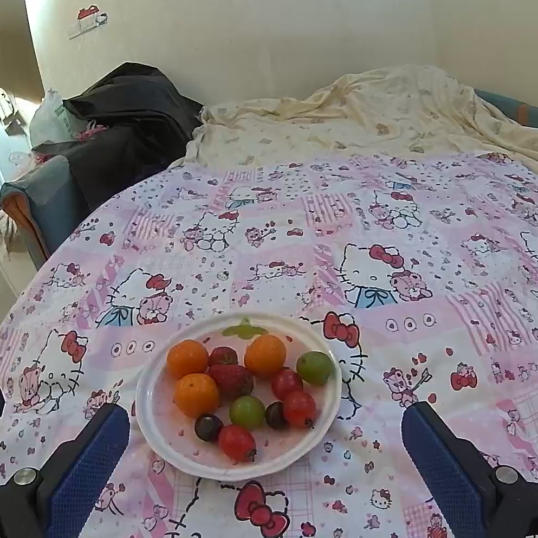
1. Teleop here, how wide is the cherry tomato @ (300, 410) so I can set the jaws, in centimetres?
2.9 centimetres
